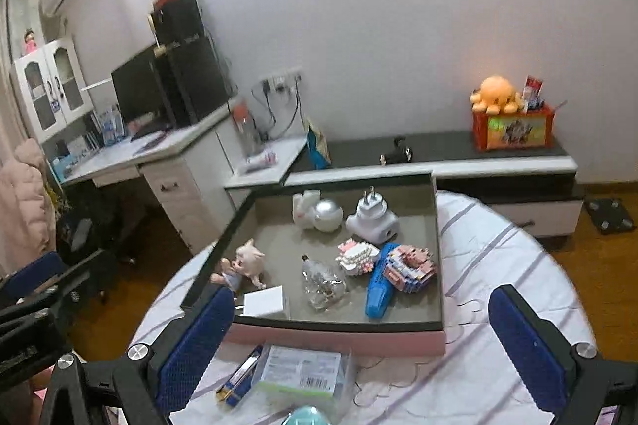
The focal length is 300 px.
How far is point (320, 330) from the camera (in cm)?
24.8
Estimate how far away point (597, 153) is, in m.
1.210
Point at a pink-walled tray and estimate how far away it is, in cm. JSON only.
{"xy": [336, 339], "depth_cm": 24.9}
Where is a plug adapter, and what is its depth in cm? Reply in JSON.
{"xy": [373, 216], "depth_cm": 36.5}
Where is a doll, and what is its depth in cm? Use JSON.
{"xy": [245, 263], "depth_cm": 34.7}
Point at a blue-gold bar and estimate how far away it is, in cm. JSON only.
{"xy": [240, 376], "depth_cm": 24.6}
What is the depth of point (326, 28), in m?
1.154
